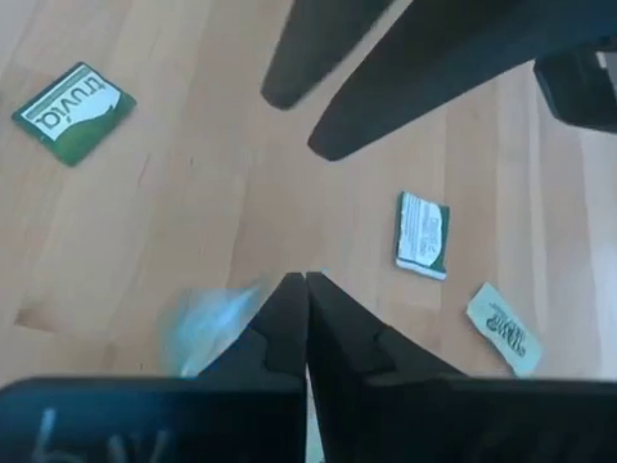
**what is distance of the pale green packet at [498, 323] to the camera
Answer in inches. A rough figure will do. Say it as you would aloud.**
Eleven inches

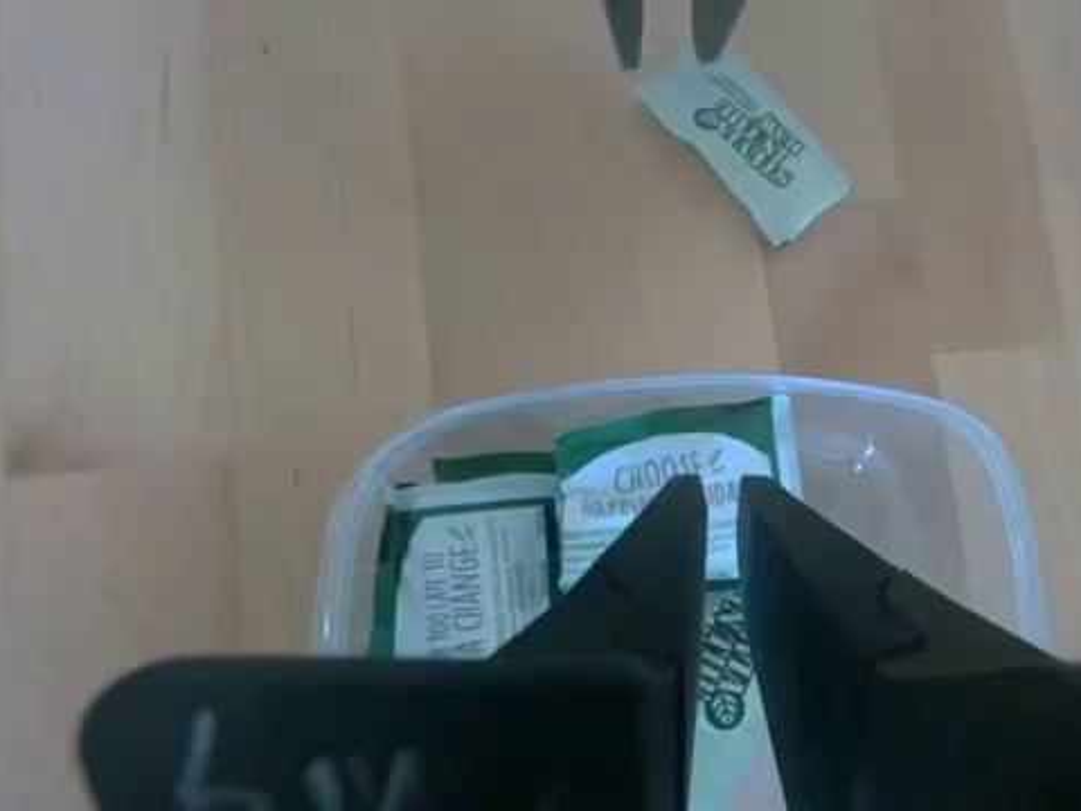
**what is distance of the pale green-and-white packet at [715, 102] to the camera
Answer in inches. A rough figure will do. Say it as you would aloud.**
Eight inches

